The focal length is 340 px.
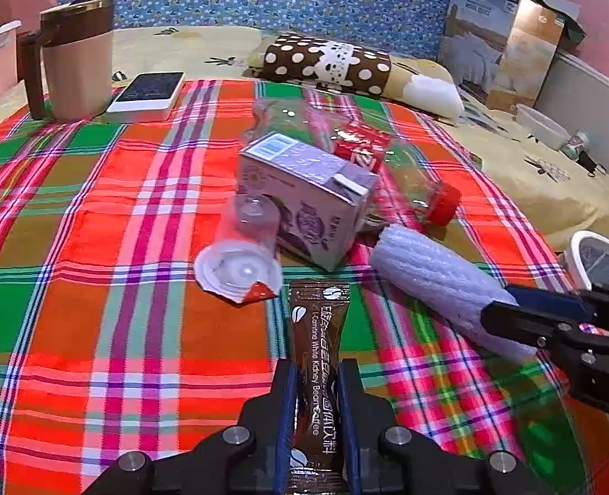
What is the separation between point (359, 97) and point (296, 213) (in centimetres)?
28.4

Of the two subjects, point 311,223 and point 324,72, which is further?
point 324,72

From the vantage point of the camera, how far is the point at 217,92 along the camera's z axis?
0.357 meters

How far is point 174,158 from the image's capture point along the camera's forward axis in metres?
0.249

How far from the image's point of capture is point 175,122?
29.6cm

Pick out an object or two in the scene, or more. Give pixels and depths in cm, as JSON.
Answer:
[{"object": "brown coffee sachet", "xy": [318, 324], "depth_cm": 13.0}, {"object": "plaid cloth", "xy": [45, 280], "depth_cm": 15.0}, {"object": "polka-dot pillow", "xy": [329, 65], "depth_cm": 67.2}, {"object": "phone", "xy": [148, 96], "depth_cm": 32.2}, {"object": "lidded mug", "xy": [73, 57], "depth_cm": 24.2}]

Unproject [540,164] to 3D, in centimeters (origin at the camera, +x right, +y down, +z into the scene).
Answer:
(61.0, -23.3, 72.7)

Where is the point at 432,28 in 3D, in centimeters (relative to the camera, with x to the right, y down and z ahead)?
(54.0, -98.0, 121.6)

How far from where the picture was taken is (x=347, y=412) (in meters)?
0.085

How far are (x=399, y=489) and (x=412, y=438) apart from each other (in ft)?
0.048

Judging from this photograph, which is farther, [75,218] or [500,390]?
[75,218]

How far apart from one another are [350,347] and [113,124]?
0.291 metres

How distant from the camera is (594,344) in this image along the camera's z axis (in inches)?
4.04

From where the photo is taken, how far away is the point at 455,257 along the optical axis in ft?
0.582

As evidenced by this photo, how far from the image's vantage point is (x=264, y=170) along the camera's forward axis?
17.5 centimetres

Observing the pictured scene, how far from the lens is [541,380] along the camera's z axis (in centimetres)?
15.5

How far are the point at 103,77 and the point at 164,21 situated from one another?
3.501 feet
